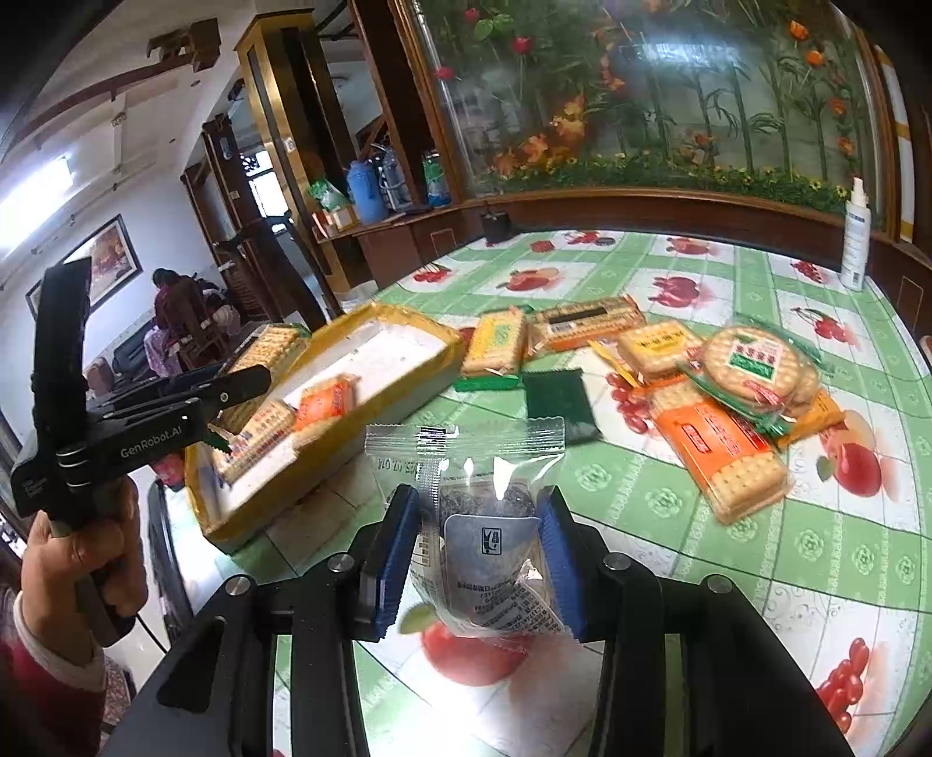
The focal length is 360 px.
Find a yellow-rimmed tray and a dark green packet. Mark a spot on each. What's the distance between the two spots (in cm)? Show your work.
Yellow-rimmed tray: pixel (402, 356), depth ≈ 38.8 cm
Dark green packet: pixel (554, 392), depth ≈ 27.4 cm
Gap in the image plane ≈ 14.8 cm
Depth gap = 38.8 - 27.4 = 11.4 cm
Total distance = sqrt(gap in the image plane^2 + depth gap^2) = sqrt(14.8^2 + 11.4^2) = 18.7 cm
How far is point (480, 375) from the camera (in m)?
0.304
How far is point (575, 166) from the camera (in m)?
1.088
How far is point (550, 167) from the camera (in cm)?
113.1
